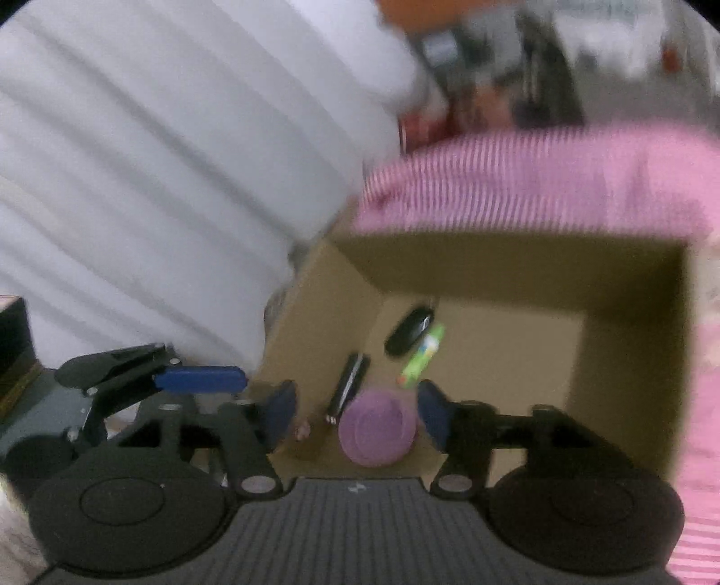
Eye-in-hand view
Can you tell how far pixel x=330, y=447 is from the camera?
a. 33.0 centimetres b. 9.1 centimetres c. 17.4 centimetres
a. 33.0 centimetres
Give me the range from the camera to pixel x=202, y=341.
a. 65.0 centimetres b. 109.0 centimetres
b. 109.0 centimetres
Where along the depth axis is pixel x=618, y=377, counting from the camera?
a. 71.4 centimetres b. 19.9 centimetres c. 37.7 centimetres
b. 19.9 centimetres
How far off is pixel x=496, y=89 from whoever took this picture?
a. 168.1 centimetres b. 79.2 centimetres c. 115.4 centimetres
b. 79.2 centimetres
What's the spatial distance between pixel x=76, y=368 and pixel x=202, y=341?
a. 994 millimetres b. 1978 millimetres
a. 994 millimetres
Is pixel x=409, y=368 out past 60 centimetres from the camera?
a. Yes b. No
b. No
